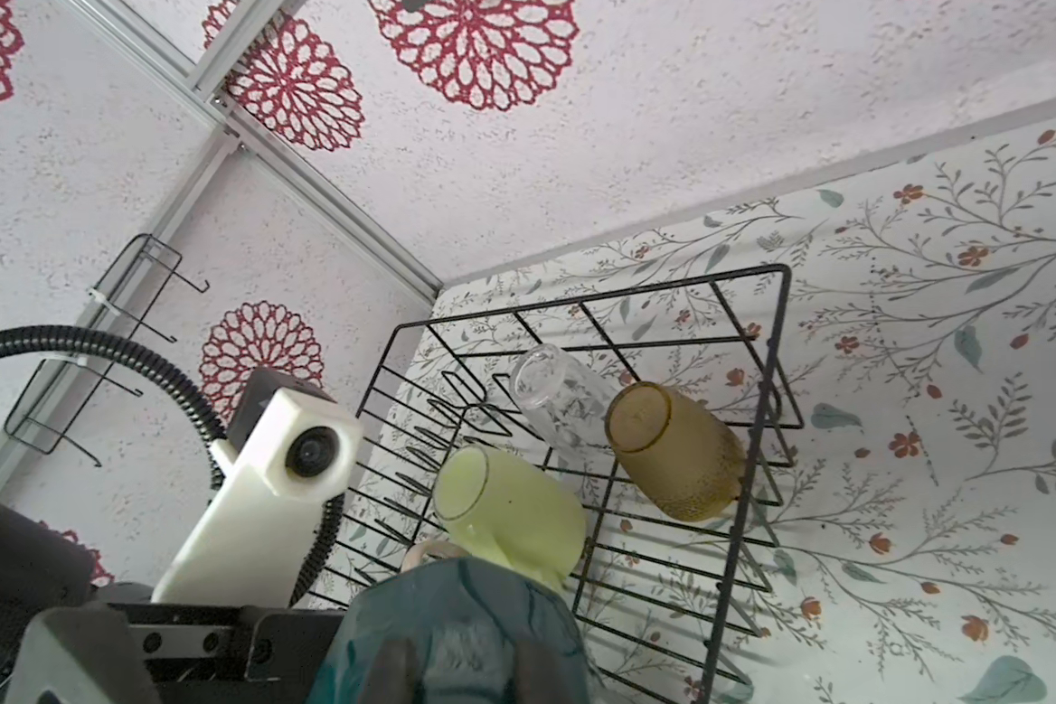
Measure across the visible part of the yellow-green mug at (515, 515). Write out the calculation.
Actual size: about 12.2 cm
Edge pixels: (435, 478), (582, 547)
Size in pixels = sqrt((582 - 435)^2 + (547 - 478)^2) = 162 px
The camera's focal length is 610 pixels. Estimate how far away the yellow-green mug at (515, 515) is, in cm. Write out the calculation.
Depth = focal length * actual size / size in pixels = 610 * 12.2 / 162 = 45.9 cm
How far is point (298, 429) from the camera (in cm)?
20.9
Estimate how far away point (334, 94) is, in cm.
72.8
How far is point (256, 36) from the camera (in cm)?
69.1
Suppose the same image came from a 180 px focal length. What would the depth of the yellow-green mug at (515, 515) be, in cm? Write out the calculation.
Depth = focal length * actual size / size in pixels = 180 * 12.2 / 162 = 13.6 cm
